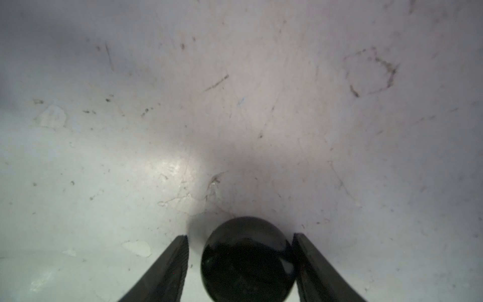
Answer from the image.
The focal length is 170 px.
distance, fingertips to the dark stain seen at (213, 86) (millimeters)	81
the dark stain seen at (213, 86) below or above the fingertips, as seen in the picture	above
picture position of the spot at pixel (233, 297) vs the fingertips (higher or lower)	lower
